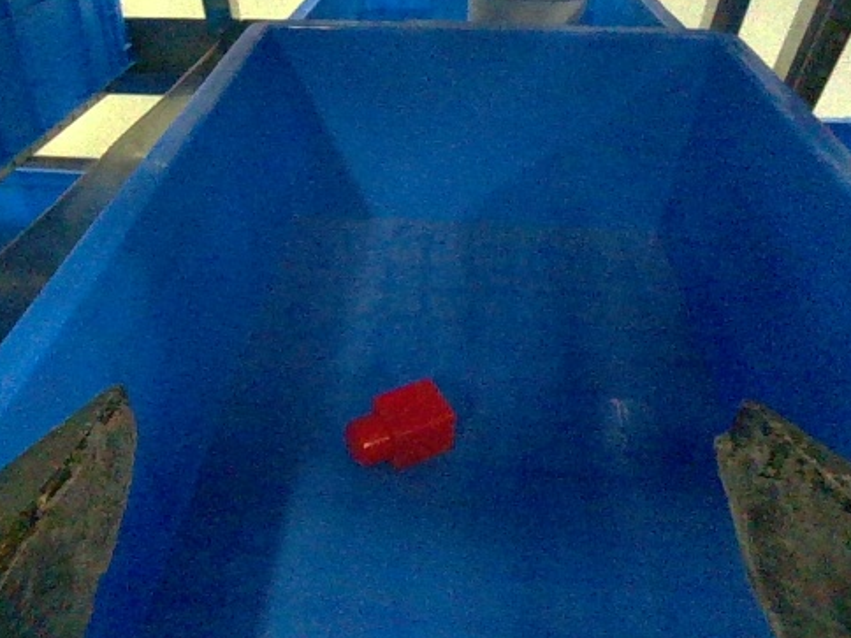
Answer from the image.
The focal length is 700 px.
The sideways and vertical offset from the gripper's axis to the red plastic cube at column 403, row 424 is 0.8 centimetres to the right and 21.0 centimetres down.
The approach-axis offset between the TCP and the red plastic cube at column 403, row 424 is 21.6 centimetres.
